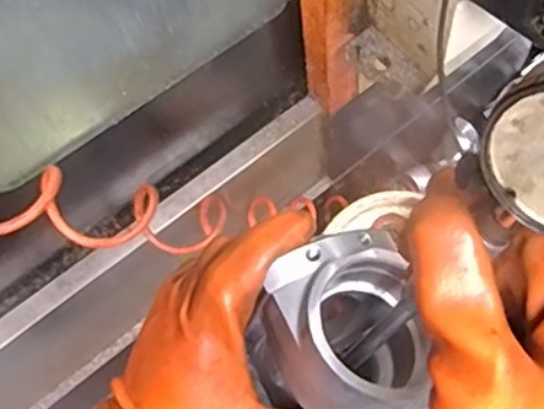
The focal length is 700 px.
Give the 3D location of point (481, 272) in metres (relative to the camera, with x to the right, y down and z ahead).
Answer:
(0.072, 0.023, 0.233)

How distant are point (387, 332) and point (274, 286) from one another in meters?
0.06

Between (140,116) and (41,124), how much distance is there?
8.05 inches

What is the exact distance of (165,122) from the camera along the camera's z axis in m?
1.07

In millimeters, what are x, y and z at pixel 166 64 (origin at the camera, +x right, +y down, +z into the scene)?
(-131, -178, 905)

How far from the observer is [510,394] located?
0.21m

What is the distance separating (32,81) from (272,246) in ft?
1.78

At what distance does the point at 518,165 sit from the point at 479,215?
0.118 feet

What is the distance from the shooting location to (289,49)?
107.8 centimetres

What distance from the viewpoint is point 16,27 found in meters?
0.71

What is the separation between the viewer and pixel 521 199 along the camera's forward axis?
21.3 cm

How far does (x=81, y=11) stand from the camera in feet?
2.47

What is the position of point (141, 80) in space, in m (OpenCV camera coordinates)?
(-0.160, -0.156, 0.902)

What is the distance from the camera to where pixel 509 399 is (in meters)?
0.21

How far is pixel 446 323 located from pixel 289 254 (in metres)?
0.12

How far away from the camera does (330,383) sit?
0.30m

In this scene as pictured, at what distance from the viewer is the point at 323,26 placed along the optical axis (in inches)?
37.38
